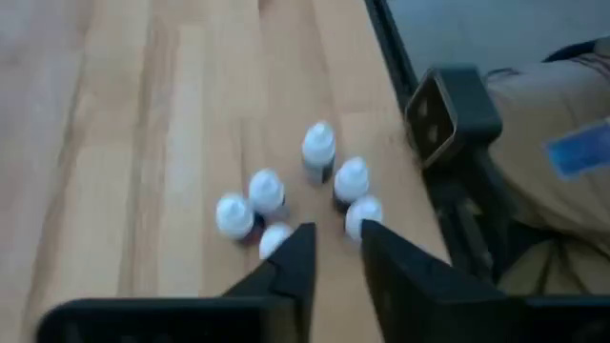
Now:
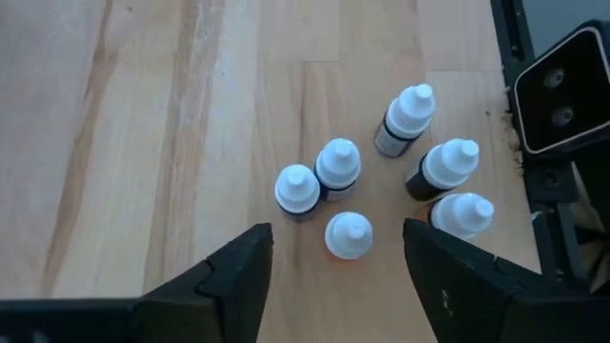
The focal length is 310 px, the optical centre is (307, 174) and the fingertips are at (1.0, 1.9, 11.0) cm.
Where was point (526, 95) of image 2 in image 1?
[413, 122]
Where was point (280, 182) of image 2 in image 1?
[219, 216]
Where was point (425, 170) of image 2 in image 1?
[335, 189]
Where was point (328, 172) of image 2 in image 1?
[256, 199]
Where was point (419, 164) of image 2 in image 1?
[332, 185]
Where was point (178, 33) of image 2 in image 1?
[137, 108]
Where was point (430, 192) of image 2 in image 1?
[345, 207]
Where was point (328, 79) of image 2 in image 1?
[262, 129]
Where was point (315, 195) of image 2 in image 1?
[249, 222]
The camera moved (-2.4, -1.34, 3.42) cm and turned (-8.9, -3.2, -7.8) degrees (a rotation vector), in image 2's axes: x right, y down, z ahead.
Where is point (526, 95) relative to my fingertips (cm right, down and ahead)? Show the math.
In image 1: (413, 122)
Lens distortion: small
Without the rotation = (413, 122) rotated by (8.9, 3.2, 7.8) degrees = (447, 86)
Shift in x = 447 - 526 = -79 px
Pixels from centre = 447 - 307 = 140 px
Depth = (focal length × move right - pixels from centre × move ahead) / shift = (310 × (-2.4) - 140 × 3.42) / (-79) = (-744 - 478.8) / (-79) = -1222.8 / (-79) = 15.5 cm
Right of the camera = (x - centre x) × depth / focal length = (526 - 307) × 15.5 / 310 = 10.9 cm
Down from the camera = (y - centre y) × depth / focal length = (95 - 174) × 15.5 / 310 = -4.0 cm
From the fingertips = (right, down, depth) - fingertips = (10.9, -4.0, 15.5) - (1.0, 1.9, 11.0) = (9.9, -5.9, 4.5) cm
Between the fingers? no
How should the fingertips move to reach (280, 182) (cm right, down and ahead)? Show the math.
In image 1: (219, 216)
Lens distortion: small
Without the rotation = (219, 216) rotated by (8.9, 3.2, 7.8) degrees = (236, 157)
Shift in x = 236 - 280 = -44 px
Pixels from centre = 236 - 307 = -71 px
Depth = (focal length × move right - pixels from centre × move ahead) / shift = (310 × (-2.4) - (-71) × 3.42) / (-44) = (-744 - (-242.82)) / (-44) = -501.18 / (-44) = 11.4 cm
Right of the camera = (x - centre x) × depth / focal length = (280 - 307) × 11.4 / 310 = -1.0 cm
Down from the camera = (y - centre y) × depth / focal length = (182 - 174) × 11.4 / 310 = 0.3 cm
From the fingertips = (right, down, depth) - fingertips = (-1.0, 0.3, 11.4) - (1.0, 1.9, 11.0) = (-2.0, -1.6, 0.4) cm
Between the fingers? maybe
